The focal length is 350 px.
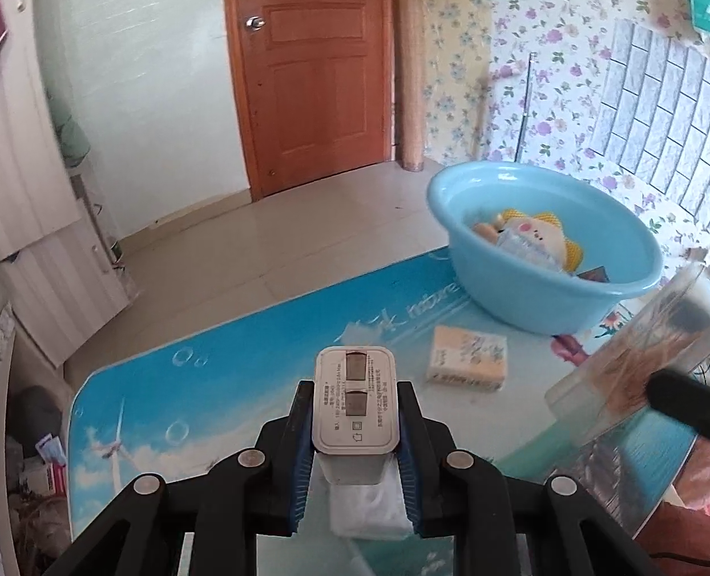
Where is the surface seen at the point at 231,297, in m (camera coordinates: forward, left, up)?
(1.169, 0.429, -0.033)

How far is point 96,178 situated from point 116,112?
0.957 ft

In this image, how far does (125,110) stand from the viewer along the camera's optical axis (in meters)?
1.06

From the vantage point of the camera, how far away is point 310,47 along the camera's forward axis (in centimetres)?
136.4

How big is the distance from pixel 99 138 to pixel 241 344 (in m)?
1.36

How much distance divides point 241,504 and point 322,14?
1.82 m

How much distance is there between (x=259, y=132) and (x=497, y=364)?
5.168ft

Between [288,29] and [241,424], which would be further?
[288,29]

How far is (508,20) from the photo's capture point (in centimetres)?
107.4

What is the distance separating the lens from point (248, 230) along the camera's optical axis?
148.3 centimetres

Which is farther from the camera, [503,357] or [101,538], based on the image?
[503,357]

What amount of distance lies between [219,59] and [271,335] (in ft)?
4.68

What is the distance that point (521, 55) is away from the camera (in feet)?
3.71

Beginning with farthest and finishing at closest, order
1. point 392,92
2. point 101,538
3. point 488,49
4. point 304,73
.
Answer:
point 392,92 > point 304,73 > point 488,49 > point 101,538

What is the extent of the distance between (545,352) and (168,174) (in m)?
1.56

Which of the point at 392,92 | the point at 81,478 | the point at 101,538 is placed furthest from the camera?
the point at 392,92

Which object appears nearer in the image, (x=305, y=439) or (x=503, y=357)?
(x=305, y=439)

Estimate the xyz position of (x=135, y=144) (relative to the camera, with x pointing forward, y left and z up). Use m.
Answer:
(1.166, 0.910, 0.611)

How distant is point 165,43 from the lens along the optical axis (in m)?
1.00

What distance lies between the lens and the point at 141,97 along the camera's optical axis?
1071mm

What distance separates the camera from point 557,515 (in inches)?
2.09

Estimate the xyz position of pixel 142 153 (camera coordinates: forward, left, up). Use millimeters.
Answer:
(1209, 891, 580)

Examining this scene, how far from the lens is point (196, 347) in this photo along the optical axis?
303 millimetres
